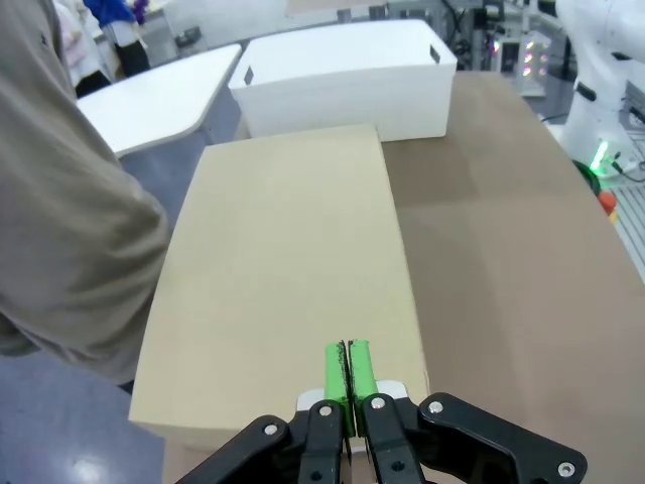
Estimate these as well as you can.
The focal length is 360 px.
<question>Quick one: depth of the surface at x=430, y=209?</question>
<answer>Approximately 478 millimeters.</answer>
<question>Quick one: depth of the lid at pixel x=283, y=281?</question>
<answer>Approximately 287 millimeters.</answer>
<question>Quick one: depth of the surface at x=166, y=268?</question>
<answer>Approximately 313 millimeters.</answer>
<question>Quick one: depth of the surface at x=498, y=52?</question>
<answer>Approximately 1922 millimeters.</answer>
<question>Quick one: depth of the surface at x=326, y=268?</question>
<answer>Approximately 289 millimeters.</answer>
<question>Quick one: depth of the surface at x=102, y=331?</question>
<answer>Approximately 356 millimeters.</answer>
